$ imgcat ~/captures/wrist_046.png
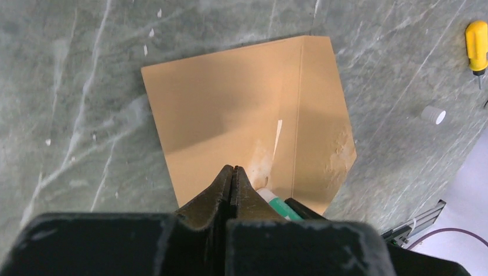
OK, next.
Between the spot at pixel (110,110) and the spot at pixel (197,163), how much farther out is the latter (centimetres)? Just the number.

4.2

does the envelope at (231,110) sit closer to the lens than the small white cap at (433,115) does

Yep

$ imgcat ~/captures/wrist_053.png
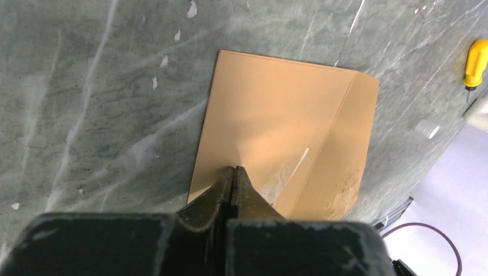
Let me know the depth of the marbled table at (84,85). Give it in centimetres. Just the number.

8.4

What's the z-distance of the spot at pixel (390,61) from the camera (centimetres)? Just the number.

19.9

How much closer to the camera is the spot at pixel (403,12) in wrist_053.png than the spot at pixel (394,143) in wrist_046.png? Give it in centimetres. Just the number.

16.5

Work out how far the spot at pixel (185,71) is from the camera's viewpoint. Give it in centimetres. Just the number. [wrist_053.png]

10.2

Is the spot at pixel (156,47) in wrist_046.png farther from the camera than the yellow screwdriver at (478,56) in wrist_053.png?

Nope

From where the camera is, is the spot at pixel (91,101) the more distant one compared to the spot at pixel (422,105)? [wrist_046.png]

Nope

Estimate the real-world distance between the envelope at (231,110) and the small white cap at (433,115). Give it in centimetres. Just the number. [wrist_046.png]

30.0

